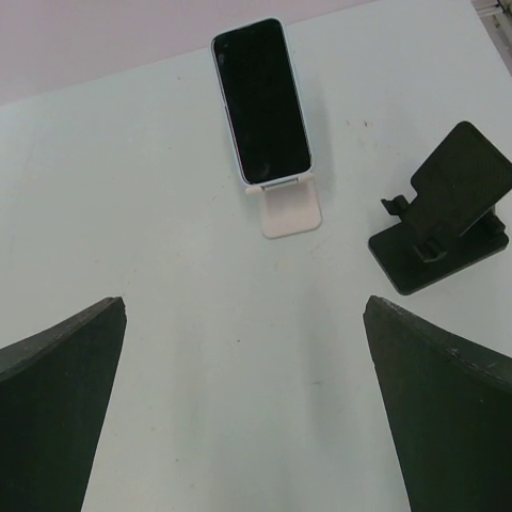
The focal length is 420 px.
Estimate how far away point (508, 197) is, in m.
0.41
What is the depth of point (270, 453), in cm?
36.3
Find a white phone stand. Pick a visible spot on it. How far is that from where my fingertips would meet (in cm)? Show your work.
Where the fingertips would meet: at (243, 306), depth: about 14.9 cm
White phone stand: at (290, 210), depth: about 46.6 cm
Ahead = object depth - fingertip depth = 46.6 - 14.9 = 31.7 cm
Right of the fingertips: about 5.0 cm
Down from the fingertips: about -7.1 cm
Total distance = sqrt(ahead^2 + right^2 + down^2) = sqrt(31.7^2 + 5.0^2 + (-7.1)^2) = 32.9 cm
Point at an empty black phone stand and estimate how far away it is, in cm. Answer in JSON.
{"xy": [445, 208], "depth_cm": 33.3}
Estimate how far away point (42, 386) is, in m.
0.09
